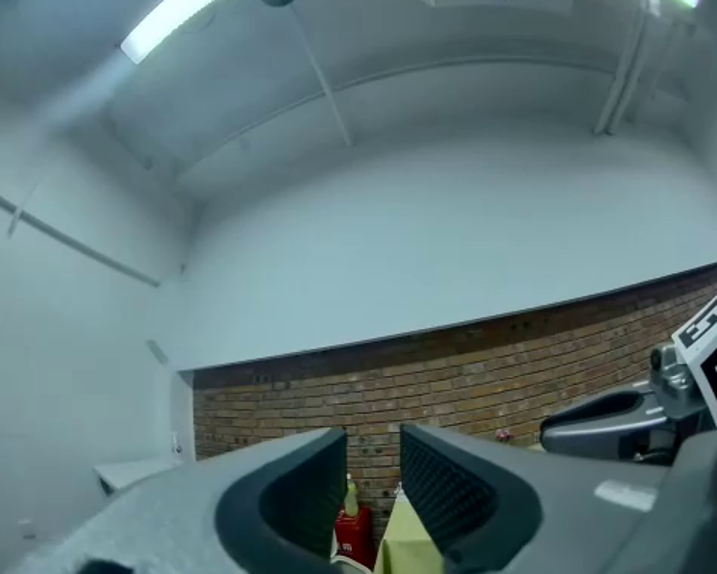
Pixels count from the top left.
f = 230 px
From the viewpoint of this shot, is the spot at pixel (x=438, y=112) under 4 m away?
yep
Give the depth of the spot at pixel (x=568, y=395) relative to the camera.
0.80 m
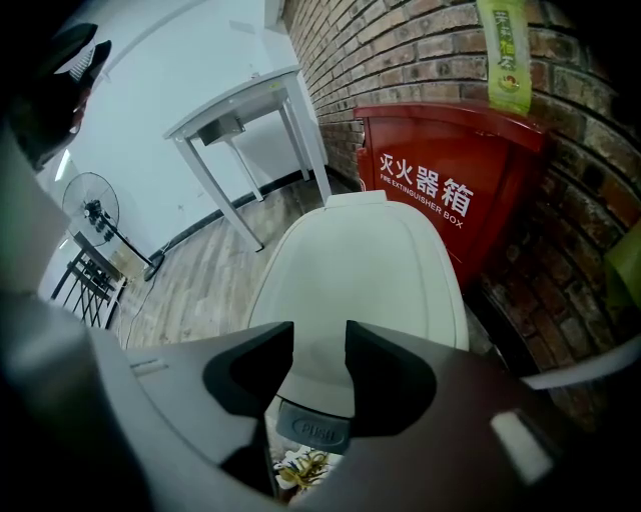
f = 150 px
From the viewpoint of this shot, is the spot at pixel (x=253, y=283) under 0.3 m away?
nope
Give the depth of the spot at pixel (x=374, y=231) relative to the camera.
0.15 m
